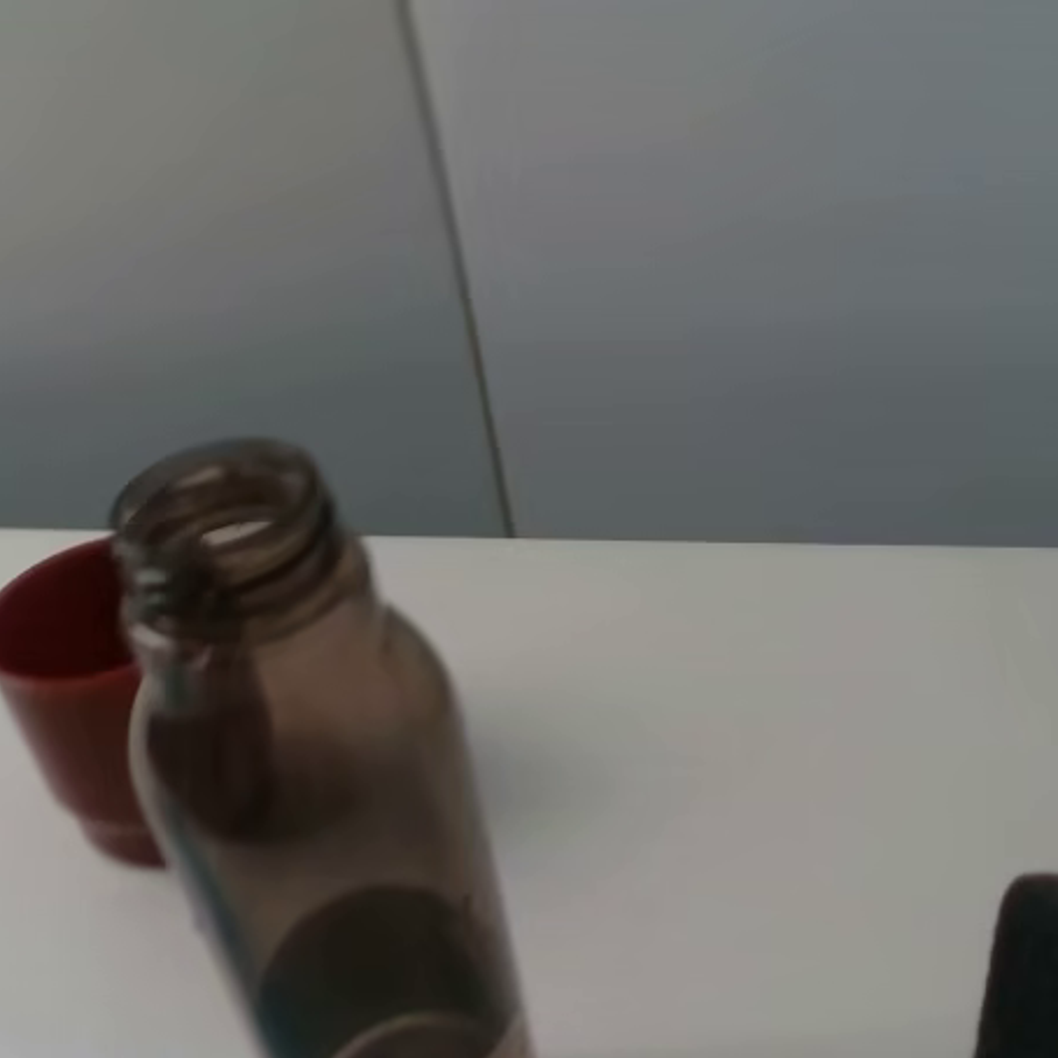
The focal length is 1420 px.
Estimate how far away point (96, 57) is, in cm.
63.6
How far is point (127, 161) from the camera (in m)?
0.67
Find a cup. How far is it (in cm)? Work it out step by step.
Location: (50, 642)
Edges: (37, 567), (98, 847)
Size in pixels = sqrt((98 - 37)**2 + (847 - 567)**2) = 287 px
True size ~ 9.6 cm
Distance = focal length * true size / size in pixels = 1420 * 9.6 / 287 = 47.5 cm
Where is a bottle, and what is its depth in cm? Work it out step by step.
Location: (299, 751)
Edges: (156, 830), (467, 759)
Size in pixels = sqrt((467 - 156)**2 + (830 - 759)**2) = 319 px
True size ~ 6.2 cm
Distance = focal length * true size / size in pixels = 1420 * 6.2 / 319 = 27.6 cm
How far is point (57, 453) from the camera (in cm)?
80.3
